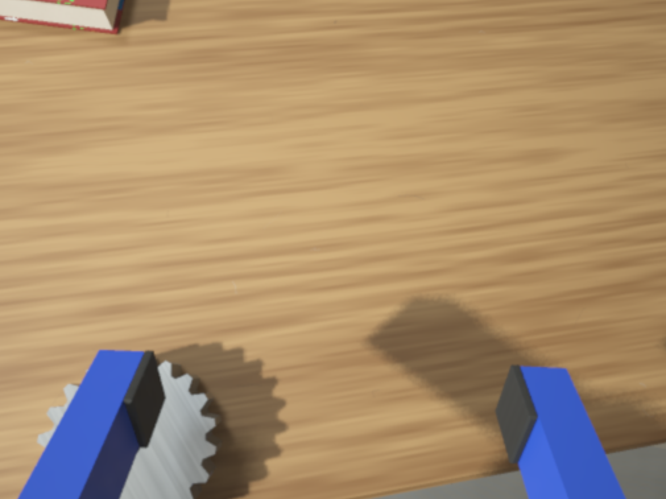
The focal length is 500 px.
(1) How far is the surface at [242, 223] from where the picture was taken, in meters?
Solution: 0.192 m.
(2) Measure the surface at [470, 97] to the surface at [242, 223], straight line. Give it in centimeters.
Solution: 11.3 cm.
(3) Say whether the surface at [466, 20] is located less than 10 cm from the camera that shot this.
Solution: No.
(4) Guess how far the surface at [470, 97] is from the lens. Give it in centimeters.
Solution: 21.7 cm.
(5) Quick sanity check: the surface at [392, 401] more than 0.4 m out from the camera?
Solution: No.
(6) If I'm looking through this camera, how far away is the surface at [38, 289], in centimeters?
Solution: 17.9 cm.
